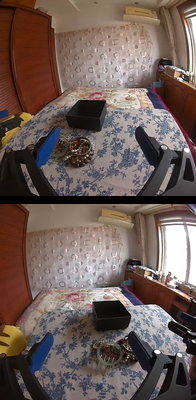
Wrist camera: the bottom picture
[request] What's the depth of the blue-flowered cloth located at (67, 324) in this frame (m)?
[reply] About 0.344 m
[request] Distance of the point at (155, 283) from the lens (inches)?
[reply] About 54.8 in
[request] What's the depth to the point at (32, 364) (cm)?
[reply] About 4.7 cm
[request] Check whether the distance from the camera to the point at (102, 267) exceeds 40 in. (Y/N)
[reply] Y
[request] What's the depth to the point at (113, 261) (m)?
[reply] About 2.102 m
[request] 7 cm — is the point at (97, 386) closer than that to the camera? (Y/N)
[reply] N
